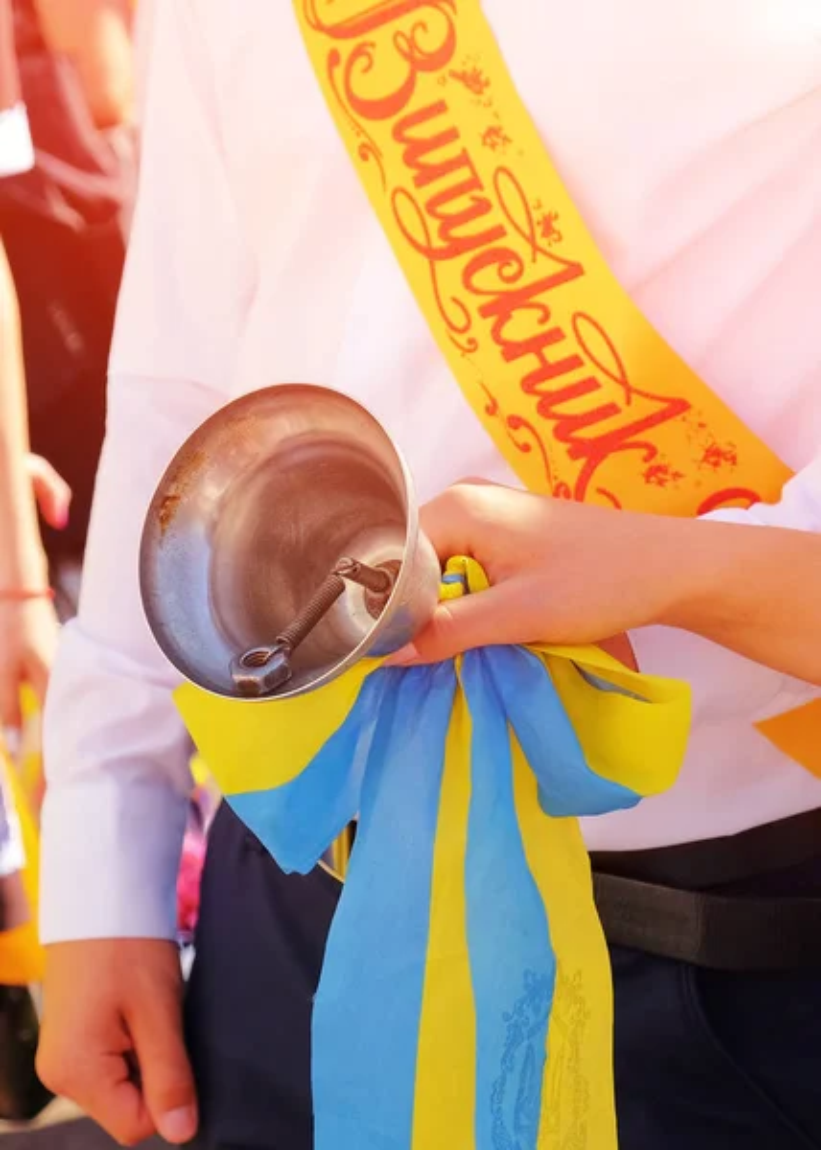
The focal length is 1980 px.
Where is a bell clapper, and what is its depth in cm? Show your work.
Location: (281, 650)
Edge pixels: (236, 687), (398, 564)
Size in pixels = sqrt((398 - 236)**2 + (687 - 564)**2) = 203 px
Actual size ~ 8.5 cm
Distance from the camera = focal length * actual size / size in pixels = 1980 * 8.5 / 203 = 82.9 cm
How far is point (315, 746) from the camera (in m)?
0.94
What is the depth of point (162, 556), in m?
0.89
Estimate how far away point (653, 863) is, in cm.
105.2
